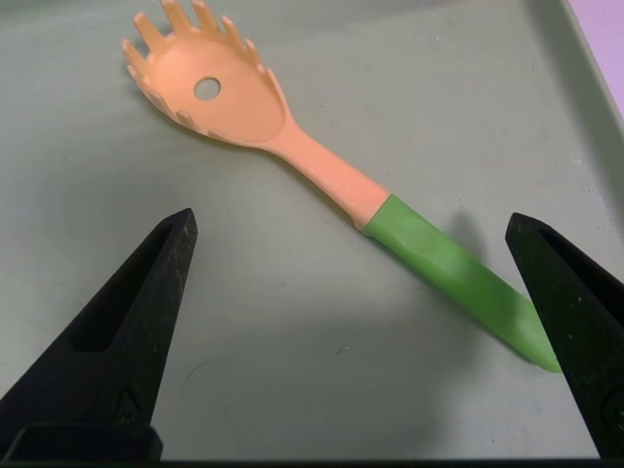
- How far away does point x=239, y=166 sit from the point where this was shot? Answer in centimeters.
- 14.9cm
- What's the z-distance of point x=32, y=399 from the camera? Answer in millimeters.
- 65mm
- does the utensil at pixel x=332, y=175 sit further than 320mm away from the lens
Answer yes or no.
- no
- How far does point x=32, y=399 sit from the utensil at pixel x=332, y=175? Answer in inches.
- 3.8in
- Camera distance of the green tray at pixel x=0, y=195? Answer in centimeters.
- 14.6cm
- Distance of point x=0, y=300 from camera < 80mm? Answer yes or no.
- no
